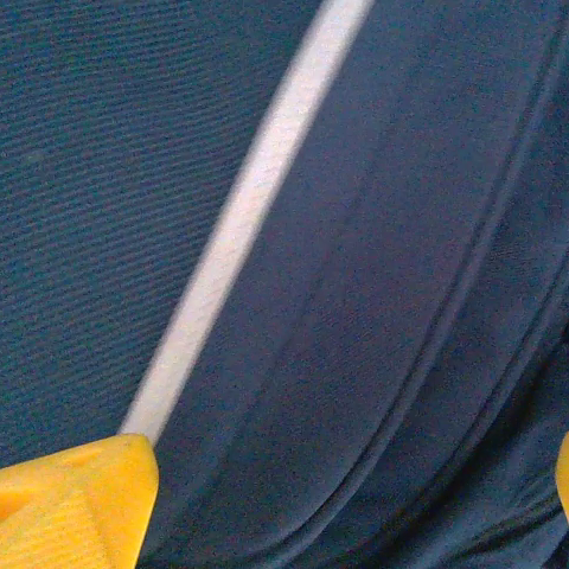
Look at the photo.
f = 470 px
Estimate the straight-line distance from the gripper tips to the navy fabric seen at (443, 237). Round it.
=> 6 centimetres
